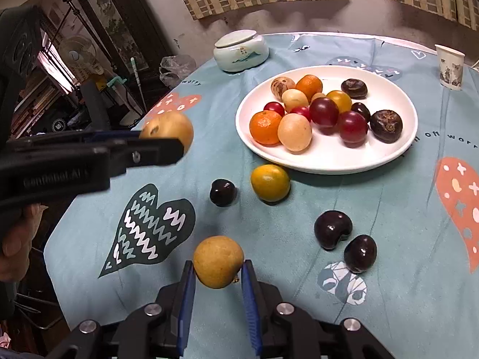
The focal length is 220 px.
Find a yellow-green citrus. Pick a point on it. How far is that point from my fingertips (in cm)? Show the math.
Where the fingertips would meet: at (221, 272), depth: about 12.9 cm
Yellow-green citrus: at (270, 182), depth: about 21.5 cm
Ahead = object depth - fingertip depth = 21.5 - 12.9 = 8.6 cm
Right of the fingertips: about 4.9 cm
Down from the fingertips: about -6.5 cm
Straight-line distance = sqrt(ahead^2 + right^2 + down^2) = sqrt(8.6^2 + 4.9^2 + (-6.5)^2) = 11.8 cm
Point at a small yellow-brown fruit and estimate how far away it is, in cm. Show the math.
Location: (218, 260)
Edge pixels: (206, 286), (227, 236)
Apparent span = sqrt((227 - 206)^2 + (286 - 236)^2) = 54 px
True span: about 2.9 cm
Depth = focal length * true span / apparent span = 220 * 2.9 / 54 = 11.8 cm
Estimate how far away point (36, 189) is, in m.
0.066
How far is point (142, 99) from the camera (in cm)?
156.1
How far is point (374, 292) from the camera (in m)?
0.146
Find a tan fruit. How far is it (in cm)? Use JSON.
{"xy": [170, 124], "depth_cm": 14.6}
